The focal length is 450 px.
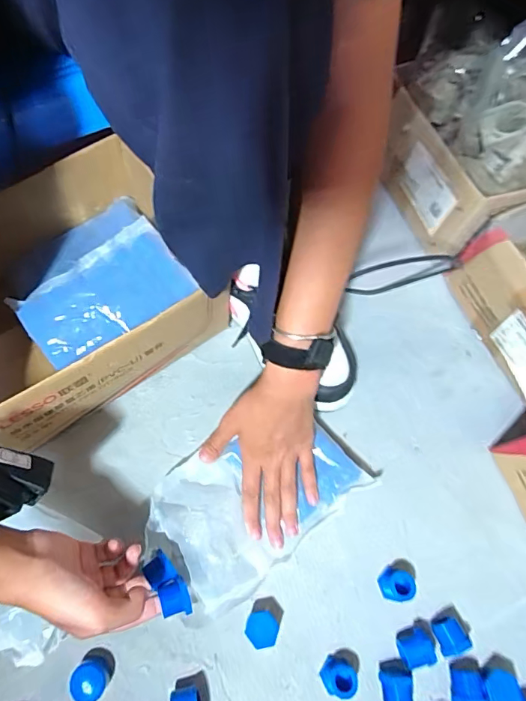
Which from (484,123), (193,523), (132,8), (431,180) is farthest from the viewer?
(431,180)

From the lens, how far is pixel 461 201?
54.5cm

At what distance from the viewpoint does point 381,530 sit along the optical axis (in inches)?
19.08

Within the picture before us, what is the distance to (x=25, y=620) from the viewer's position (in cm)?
37.5

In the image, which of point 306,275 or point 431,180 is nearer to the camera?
point 306,275

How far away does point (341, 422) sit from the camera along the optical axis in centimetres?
52.5

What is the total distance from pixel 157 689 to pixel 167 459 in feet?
0.683

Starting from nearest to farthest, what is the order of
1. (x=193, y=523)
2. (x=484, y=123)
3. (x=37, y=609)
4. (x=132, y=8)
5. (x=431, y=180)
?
(x=132, y=8)
(x=37, y=609)
(x=193, y=523)
(x=484, y=123)
(x=431, y=180)

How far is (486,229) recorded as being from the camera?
53.1 centimetres

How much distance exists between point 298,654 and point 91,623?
220 millimetres

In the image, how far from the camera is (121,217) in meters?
0.530

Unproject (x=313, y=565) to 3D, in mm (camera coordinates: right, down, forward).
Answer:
(48, 219, 462)

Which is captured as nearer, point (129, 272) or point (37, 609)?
point (37, 609)

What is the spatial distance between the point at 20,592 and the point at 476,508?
44.5 centimetres

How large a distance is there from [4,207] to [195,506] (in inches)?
14.76

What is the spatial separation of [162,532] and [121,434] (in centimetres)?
12.4

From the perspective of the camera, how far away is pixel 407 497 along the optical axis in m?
0.501

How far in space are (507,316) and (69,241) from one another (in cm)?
50.7

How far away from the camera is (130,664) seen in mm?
398

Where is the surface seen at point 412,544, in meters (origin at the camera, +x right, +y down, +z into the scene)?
(0.151, 0.201, 0.481)

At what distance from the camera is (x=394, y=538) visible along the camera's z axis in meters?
0.483

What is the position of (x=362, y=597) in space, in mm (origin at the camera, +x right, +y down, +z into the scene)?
(95, 246, 457)

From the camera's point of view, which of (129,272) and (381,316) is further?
(381,316)
